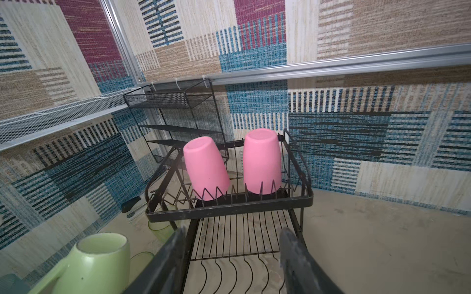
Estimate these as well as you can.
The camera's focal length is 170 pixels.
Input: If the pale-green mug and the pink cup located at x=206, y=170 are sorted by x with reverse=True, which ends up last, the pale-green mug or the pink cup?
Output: the pale-green mug
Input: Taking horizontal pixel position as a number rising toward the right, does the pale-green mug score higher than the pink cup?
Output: no
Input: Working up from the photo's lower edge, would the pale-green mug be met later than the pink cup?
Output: no
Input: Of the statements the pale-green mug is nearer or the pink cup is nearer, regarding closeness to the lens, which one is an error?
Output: the pink cup is nearer
